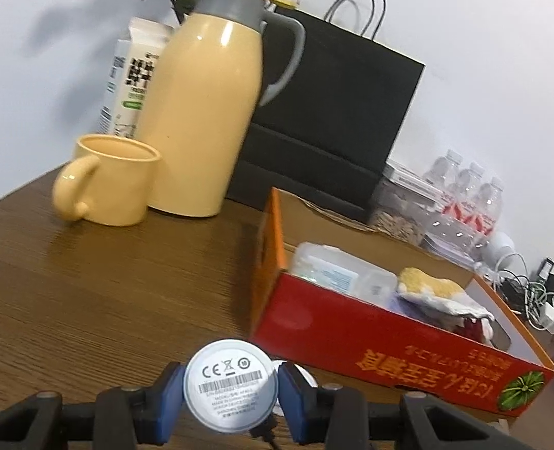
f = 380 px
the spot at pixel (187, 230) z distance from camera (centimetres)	44.1
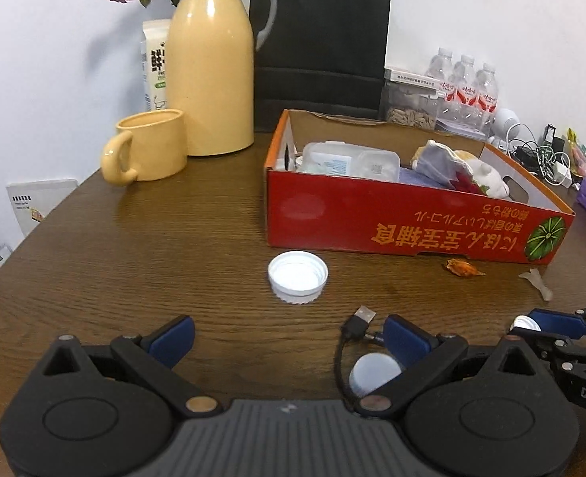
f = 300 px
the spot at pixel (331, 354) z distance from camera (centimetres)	17.1
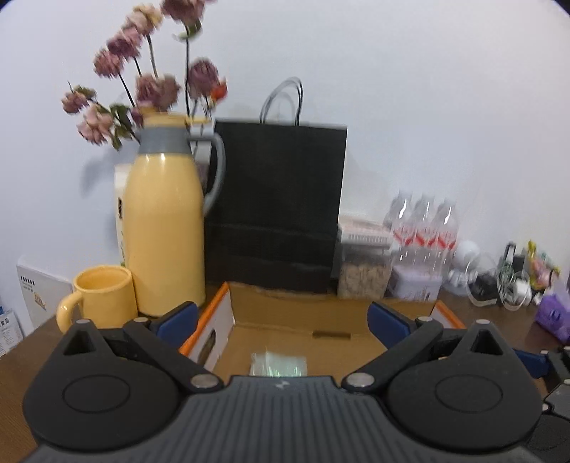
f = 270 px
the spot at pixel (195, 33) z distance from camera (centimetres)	28.8
